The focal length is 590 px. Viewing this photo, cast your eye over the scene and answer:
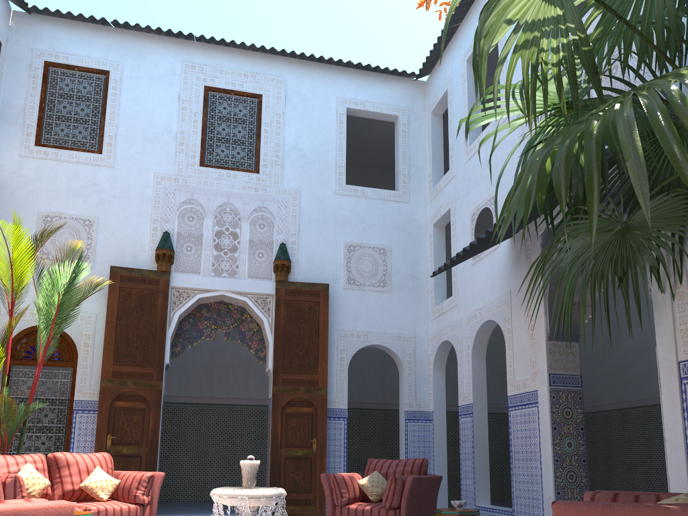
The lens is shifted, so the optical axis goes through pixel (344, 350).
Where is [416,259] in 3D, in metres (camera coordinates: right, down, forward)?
(0.84, -1.06, 6.81)

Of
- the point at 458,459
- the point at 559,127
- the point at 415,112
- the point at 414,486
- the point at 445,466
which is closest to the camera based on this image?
the point at 559,127

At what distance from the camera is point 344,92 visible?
6.97m

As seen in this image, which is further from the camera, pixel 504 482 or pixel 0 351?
pixel 504 482

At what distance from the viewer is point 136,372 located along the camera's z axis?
18.9 ft

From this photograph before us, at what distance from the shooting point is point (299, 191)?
6.60 m

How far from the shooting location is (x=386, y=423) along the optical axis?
8.76 m

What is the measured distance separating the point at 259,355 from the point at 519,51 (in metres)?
4.56

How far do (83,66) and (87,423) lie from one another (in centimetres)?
379

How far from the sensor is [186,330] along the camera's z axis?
6.32m

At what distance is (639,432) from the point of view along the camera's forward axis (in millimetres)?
7921

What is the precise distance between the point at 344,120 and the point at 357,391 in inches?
149

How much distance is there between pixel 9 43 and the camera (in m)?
6.12

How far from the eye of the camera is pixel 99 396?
18.4ft

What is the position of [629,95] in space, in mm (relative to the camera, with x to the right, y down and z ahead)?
(901, -806, 1859)

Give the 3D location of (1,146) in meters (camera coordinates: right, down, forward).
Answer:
(-3.44, -2.05, 5.92)

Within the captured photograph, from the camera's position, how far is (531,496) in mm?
4485

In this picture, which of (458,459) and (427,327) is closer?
(427,327)

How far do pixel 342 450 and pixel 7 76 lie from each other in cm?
519

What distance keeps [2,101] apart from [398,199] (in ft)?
14.0

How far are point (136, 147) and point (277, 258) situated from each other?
1.90 meters

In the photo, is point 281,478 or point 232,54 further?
point 232,54

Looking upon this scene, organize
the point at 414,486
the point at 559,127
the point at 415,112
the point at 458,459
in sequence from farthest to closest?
the point at 458,459 > the point at 415,112 > the point at 414,486 > the point at 559,127
